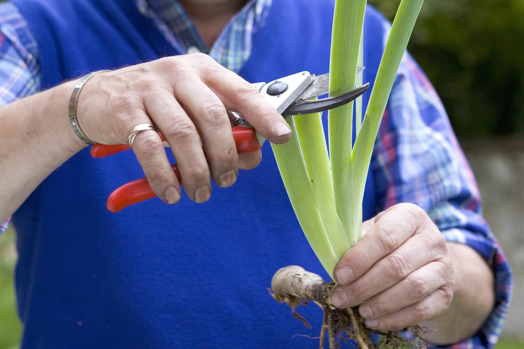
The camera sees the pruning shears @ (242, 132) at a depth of 52.9 cm.
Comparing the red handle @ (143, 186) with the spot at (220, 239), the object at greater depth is the spot at (220, 239).
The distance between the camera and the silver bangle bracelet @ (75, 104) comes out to 55.2 cm.
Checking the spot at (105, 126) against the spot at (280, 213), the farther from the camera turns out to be the spot at (280, 213).
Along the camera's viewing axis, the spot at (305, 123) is 59.3 cm out.
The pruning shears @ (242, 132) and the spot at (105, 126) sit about 10.0 cm from each other.
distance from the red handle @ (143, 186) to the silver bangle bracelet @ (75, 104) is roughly 8.8 cm
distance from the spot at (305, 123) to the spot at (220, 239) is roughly 21.8 cm
